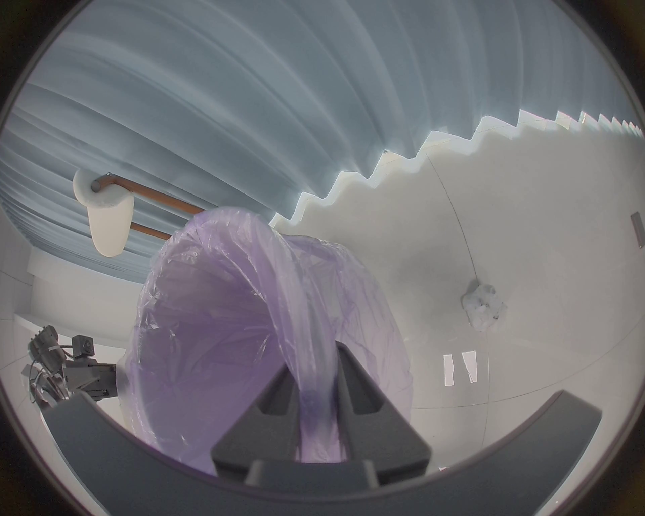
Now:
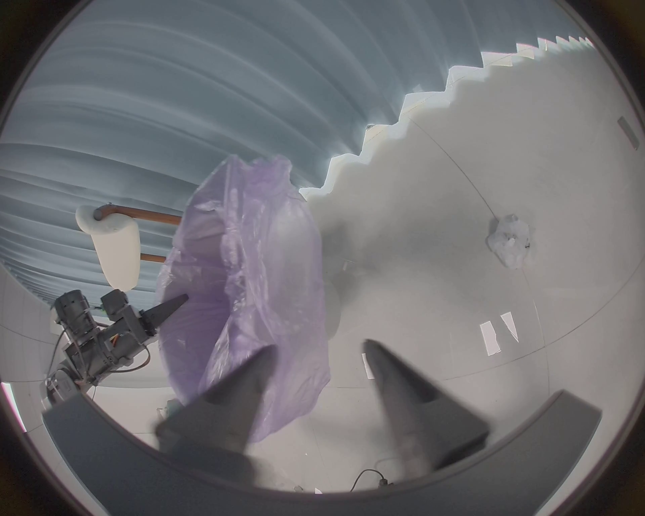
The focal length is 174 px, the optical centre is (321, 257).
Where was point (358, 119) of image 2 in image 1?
[378, 143]
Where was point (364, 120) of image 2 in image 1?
[383, 145]
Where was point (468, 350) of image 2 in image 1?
[419, 388]
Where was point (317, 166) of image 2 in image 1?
[325, 177]
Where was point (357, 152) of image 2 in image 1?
[366, 175]
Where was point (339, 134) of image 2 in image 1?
[353, 154]
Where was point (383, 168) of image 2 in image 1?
[387, 197]
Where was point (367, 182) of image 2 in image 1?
[368, 207]
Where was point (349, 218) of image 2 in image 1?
[342, 237]
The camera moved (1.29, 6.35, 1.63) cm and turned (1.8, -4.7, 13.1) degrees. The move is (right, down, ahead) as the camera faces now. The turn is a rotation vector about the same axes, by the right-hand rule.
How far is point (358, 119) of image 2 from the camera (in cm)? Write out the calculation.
In image 1: (378, 143)
Lens distortion: too large to triangulate
Estimated depth ≈ 51.0 cm
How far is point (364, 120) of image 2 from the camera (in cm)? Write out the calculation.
In image 1: (383, 145)
Lens distortion: too large to triangulate
Estimated depth ≈ 52.2 cm
